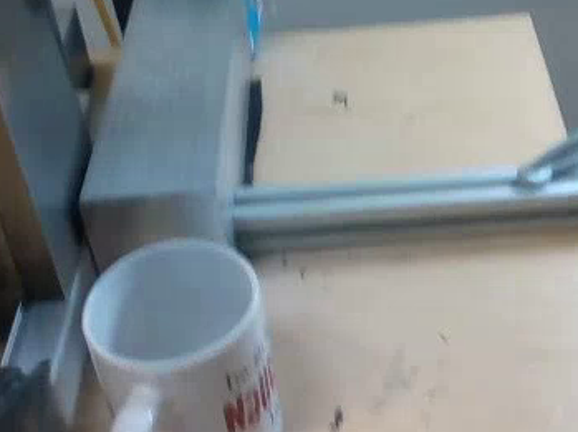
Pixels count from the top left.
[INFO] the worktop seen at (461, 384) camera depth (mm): 536
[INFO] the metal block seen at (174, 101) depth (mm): 637
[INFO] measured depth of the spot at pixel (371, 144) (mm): 711
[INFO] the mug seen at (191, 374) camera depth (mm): 447
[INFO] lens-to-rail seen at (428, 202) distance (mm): 610
